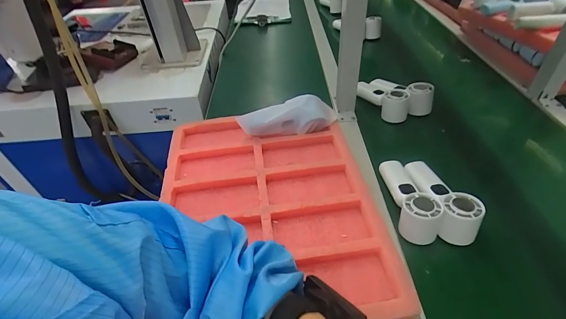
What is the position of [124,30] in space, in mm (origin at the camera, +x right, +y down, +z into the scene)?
(-518, -422, 995)

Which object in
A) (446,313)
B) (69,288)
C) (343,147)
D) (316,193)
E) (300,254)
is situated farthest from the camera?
(446,313)

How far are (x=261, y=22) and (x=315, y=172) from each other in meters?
0.735

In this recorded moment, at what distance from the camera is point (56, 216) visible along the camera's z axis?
0.688 feet

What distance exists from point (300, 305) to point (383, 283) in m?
0.152

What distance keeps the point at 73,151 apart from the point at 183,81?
1.102ft

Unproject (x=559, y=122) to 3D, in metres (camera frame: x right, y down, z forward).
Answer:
(0.620, -0.083, 0.682)

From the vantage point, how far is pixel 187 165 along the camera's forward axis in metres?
0.552

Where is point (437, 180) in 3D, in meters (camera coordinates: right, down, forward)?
(0.248, 0.033, 0.489)

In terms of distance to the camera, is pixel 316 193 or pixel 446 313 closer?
pixel 316 193

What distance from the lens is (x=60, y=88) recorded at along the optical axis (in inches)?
26.51

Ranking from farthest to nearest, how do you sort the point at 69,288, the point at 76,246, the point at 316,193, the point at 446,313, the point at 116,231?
the point at 446,313, the point at 316,193, the point at 116,231, the point at 76,246, the point at 69,288

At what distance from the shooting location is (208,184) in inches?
20.17

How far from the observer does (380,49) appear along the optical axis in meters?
1.020

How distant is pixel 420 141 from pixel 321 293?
1.547ft

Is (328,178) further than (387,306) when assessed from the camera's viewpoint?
Yes

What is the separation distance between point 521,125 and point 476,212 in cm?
49.2

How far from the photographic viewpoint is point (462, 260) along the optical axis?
739 millimetres

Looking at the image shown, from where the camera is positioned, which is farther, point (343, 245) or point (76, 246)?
point (343, 245)

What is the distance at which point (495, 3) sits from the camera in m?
0.815

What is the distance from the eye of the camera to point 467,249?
73.5cm

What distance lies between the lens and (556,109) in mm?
668

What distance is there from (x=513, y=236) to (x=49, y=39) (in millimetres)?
1094
